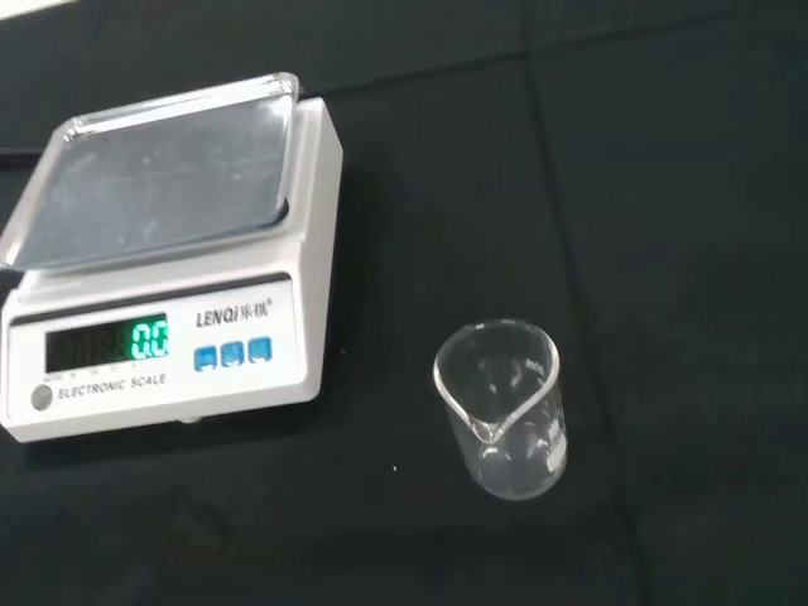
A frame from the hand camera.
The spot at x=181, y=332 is 1.5 inches above the tabletop.
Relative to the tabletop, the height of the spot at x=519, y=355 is 2.2 inches.
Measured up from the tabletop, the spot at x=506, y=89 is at 0.0 inches.
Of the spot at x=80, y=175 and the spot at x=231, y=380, the spot at x=231, y=380 is lower.
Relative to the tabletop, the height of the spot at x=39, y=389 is 1.1 inches.
